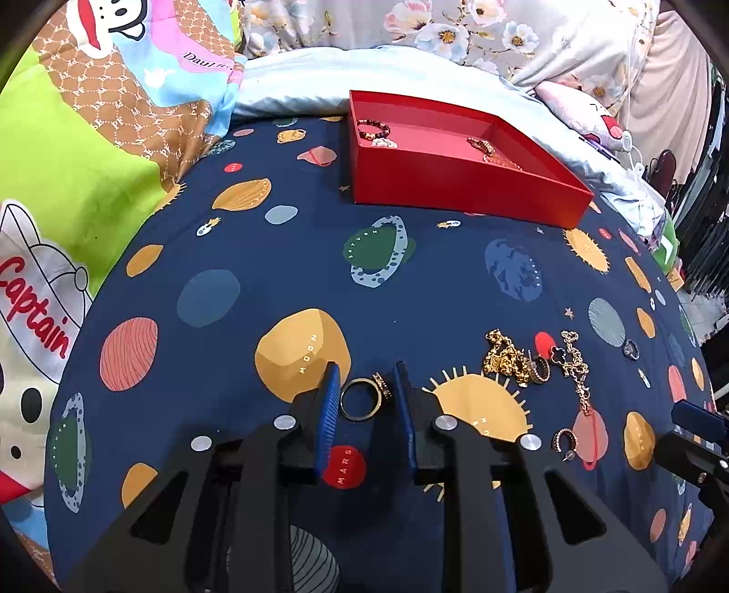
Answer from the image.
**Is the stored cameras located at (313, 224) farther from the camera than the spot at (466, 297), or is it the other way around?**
not in frame

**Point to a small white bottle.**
no small white bottle in view

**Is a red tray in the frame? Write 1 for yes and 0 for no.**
1

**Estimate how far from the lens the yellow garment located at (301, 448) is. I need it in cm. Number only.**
no yellow garment in this image

